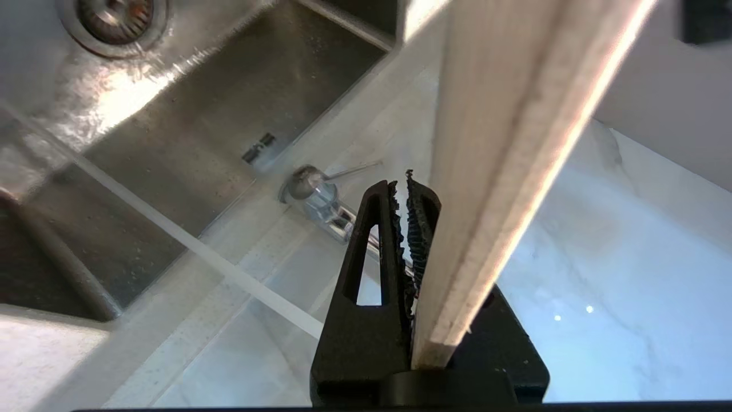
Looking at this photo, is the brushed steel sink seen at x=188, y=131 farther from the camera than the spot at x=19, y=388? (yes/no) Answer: Yes.
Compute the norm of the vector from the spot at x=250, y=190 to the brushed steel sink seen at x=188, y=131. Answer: 0.115 m.
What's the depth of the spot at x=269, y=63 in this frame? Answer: 0.509 m.
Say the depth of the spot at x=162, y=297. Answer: 0.409 m.
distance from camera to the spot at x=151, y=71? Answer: 0.461 m.
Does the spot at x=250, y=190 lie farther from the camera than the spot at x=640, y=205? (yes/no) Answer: No.
